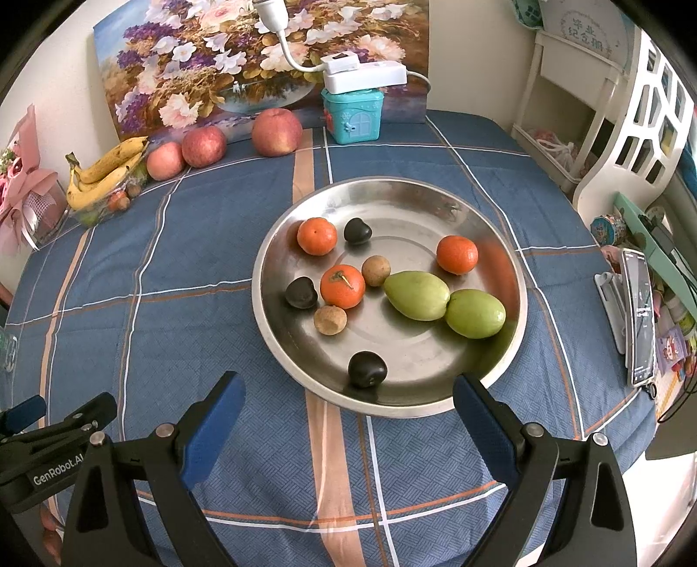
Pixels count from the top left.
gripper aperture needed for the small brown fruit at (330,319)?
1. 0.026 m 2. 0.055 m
1
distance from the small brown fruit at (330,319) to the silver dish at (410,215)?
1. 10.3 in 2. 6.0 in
2
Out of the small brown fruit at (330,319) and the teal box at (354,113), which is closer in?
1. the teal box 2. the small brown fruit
2
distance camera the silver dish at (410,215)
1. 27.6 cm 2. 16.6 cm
1
